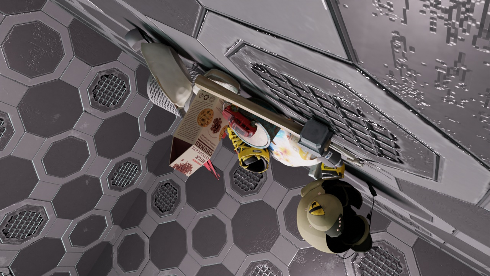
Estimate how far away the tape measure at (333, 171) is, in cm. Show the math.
Edge pixels: (321, 171), (344, 171)
Physical span across the line of sight ≈ 6.7 cm
Span in pixels = 344 − 321 = 23 px
Focal length ≈ 350 px
Depth = focal length × physical span ÷ span in pixels = 350 × 6.7 ÷ 23 = 102.0 cm
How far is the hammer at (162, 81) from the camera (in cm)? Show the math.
Edge pixels: (140, 30), (174, 114)
Physical span across the line of sight ≈ 25.3 cm
Span in pixels = √((174 − 140)² + (114 − 30)²) = 91 px
Depth = focal length × physical span ÷ span in pixels = 350 × 25.3 ÷ 91 = 97.3 cm
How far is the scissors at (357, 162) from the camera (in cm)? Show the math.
Edge pixels: (330, 144), (390, 178)
Physical span across the line of sight ≈ 15.6 cm
Span in pixels = √((390 − 330)² + (178 − 144)²) = 69 px
Depth = focal length × physical span ÷ span in pixels = 350 × 15.6 ÷ 69 = 79.1 cm
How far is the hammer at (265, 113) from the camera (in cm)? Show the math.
Edge pixels: (196, 79), (321, 141)
Physical span across the line of sight ≈ 29.6 cm
Span in pixels = √((321 − 196)² + (141 − 79)²) = 140 px
Depth = focal length × physical span ÷ span in pixels = 350 × 29.6 ÷ 140 = 74.0 cm
